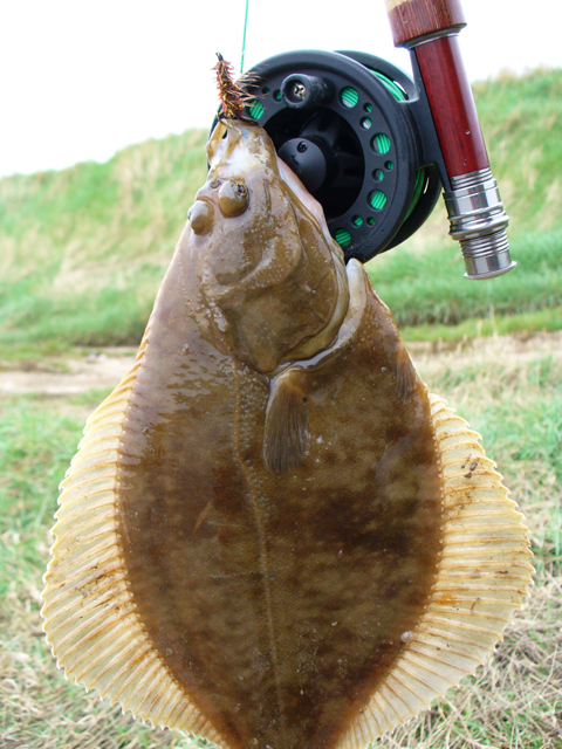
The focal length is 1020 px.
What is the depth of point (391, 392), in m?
0.40
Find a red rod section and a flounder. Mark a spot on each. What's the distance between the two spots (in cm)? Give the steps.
Red rod section: at (452, 105), depth ≈ 41.9 cm
Flounder: at (276, 496), depth ≈ 40.3 cm
Offset across the image ≈ 17.4 cm
Depth offset = 41.9 − 40.3 = 1.6 cm
Distance = √(offset across the image² + depth offset²) = √(17.4² + 1.6²) = 17.5 cm
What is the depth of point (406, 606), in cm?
42.3
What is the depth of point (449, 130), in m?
0.42
